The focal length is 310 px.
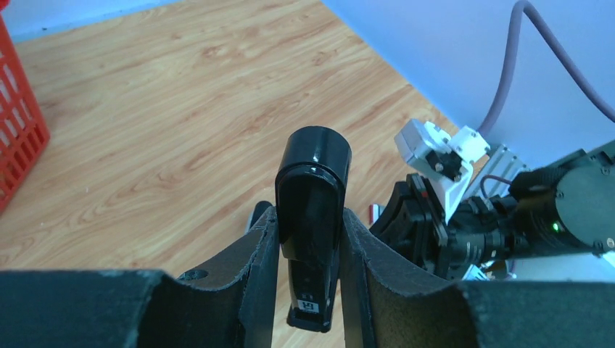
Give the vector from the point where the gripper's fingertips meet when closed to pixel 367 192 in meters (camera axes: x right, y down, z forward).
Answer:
(0.101, 0.012, 0.430)

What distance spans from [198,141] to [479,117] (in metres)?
0.638

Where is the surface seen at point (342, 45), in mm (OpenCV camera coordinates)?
(71, -320, 759)

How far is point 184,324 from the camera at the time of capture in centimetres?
4.0

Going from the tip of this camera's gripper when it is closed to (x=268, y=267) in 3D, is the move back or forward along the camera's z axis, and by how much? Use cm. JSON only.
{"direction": "back", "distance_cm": 5.5}

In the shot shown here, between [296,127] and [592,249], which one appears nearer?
[592,249]

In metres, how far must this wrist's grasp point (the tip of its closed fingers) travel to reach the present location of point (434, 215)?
0.143

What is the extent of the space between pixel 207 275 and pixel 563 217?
0.756ft

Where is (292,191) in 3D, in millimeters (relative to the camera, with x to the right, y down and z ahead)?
(-8, 5, 119)

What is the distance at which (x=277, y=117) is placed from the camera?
598 millimetres

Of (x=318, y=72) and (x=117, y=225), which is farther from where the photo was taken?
(x=318, y=72)

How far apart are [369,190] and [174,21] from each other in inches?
20.42

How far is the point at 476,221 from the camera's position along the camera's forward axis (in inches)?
10.52

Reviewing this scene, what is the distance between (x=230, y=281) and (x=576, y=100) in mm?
771

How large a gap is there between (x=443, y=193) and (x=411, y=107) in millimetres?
537

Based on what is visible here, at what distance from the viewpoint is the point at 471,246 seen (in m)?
0.261

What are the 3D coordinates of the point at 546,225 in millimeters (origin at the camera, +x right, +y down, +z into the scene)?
(165, 35, 219)

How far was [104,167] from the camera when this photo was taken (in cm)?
45.9

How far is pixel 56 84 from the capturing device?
49.6 centimetres

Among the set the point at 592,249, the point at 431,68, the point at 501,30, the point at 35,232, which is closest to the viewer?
the point at 592,249

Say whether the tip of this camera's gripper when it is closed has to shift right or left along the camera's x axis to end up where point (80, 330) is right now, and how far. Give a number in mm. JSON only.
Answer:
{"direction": "left", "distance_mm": 21}

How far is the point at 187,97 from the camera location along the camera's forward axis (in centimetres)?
55.8

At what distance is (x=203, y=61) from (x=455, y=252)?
0.560 meters

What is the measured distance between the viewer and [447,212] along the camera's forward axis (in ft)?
0.802

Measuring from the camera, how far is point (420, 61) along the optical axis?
2.542 ft

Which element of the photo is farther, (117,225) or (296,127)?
(296,127)

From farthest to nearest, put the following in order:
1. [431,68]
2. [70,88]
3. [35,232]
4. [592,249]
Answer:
1. [431,68]
2. [70,88]
3. [35,232]
4. [592,249]
